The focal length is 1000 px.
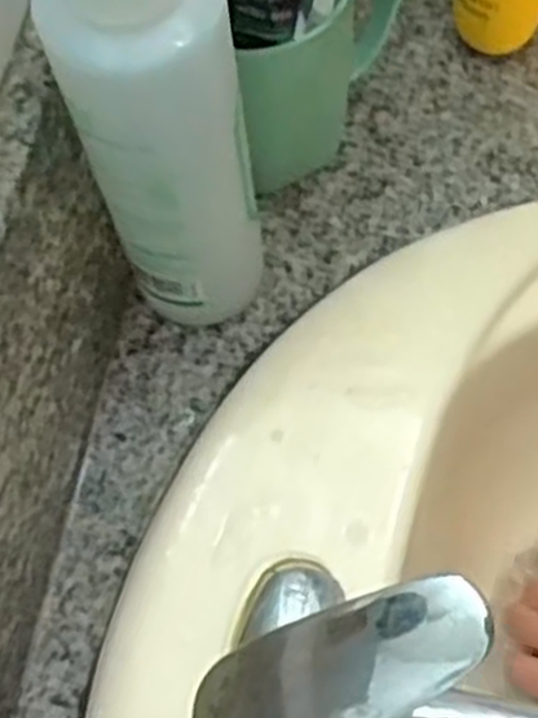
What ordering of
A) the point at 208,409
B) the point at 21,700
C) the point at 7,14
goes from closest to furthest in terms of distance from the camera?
the point at 7,14
the point at 21,700
the point at 208,409

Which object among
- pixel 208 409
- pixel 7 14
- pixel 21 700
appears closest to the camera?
pixel 7 14

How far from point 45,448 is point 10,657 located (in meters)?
0.08

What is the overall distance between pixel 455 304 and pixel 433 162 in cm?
8.8

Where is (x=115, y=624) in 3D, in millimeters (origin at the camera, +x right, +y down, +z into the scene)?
(-64, 112, 425)

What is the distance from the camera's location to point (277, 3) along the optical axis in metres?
0.39

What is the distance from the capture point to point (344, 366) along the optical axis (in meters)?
0.45

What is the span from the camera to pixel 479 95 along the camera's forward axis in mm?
524

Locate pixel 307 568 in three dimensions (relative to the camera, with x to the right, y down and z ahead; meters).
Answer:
(0.016, 0.086, 0.408)

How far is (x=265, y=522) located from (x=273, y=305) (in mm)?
113

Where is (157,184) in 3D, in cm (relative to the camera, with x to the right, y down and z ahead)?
(-4.0, -6.3, 36.8)

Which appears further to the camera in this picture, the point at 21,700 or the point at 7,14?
the point at 21,700

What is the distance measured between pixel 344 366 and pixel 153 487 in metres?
0.10

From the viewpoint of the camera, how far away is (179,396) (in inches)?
18.38

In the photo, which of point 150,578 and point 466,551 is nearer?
point 150,578

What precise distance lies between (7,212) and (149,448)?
153mm

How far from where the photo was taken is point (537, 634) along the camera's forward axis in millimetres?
503

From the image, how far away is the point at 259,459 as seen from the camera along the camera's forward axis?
435mm

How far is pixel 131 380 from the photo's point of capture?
18.60 inches

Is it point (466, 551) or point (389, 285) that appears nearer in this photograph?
point (389, 285)

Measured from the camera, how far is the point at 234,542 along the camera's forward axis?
41.9cm

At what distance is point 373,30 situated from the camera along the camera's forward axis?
552 millimetres

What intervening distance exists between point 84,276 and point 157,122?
9.8 centimetres
